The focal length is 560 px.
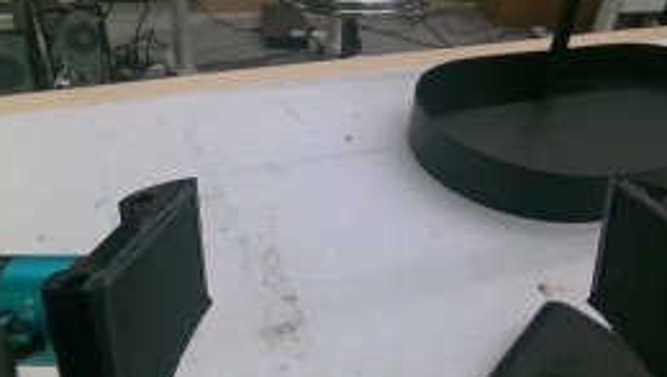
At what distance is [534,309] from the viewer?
9.48 inches

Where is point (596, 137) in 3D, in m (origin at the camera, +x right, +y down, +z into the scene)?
(0.181, -0.035, 0.377)

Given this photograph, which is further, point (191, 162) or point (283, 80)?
point (283, 80)

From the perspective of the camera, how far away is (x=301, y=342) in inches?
8.64

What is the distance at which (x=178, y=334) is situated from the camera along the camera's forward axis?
90 millimetres

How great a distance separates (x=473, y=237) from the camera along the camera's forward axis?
0.916ft

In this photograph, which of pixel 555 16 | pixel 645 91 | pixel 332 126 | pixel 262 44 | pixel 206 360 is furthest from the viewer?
pixel 555 16

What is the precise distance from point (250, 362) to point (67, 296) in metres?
0.154

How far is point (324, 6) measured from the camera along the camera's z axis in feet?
3.595

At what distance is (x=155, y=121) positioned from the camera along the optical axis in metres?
0.360

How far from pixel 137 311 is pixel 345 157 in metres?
0.265

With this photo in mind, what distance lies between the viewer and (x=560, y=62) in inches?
16.43

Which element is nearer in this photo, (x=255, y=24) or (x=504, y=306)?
(x=504, y=306)

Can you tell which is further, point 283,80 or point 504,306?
point 283,80

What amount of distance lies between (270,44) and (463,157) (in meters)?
1.996

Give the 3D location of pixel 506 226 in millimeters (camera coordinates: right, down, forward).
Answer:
(91, 20, 289)

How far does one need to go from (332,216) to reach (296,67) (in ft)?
0.641

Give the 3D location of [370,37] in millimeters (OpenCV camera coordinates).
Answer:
(164, -658, 2447)

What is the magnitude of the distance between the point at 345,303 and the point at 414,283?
0.035 meters

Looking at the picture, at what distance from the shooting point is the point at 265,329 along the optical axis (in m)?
0.223

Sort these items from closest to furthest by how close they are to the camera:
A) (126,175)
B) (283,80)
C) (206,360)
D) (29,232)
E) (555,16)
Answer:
(206,360)
(29,232)
(126,175)
(283,80)
(555,16)

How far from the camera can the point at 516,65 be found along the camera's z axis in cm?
41.0

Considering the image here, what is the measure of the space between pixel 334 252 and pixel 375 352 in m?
0.061
